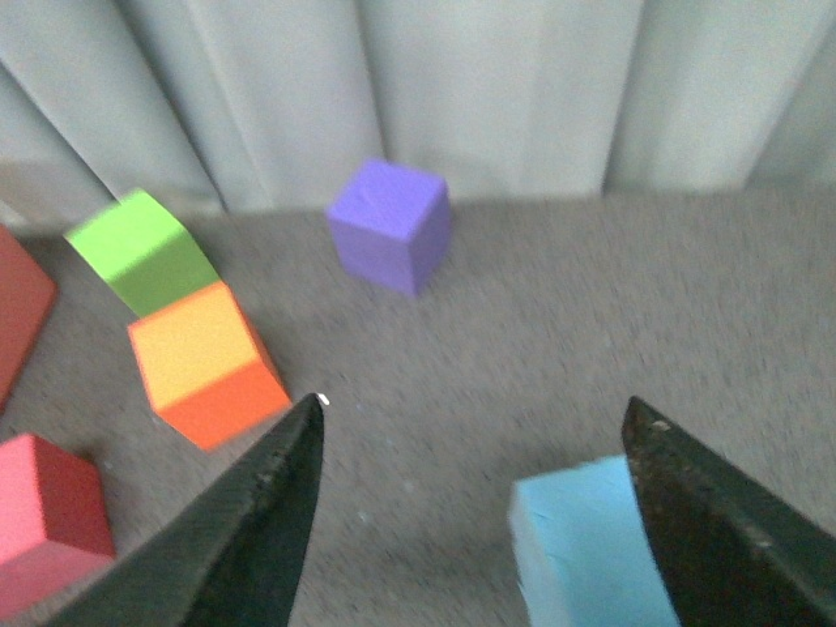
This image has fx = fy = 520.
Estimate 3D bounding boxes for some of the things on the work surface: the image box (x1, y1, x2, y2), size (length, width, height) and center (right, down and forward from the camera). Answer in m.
purple cube: [328, 159, 451, 297]; [0.067, 0.062, 0.062]; [-0.016, -0.056, 0.371] m

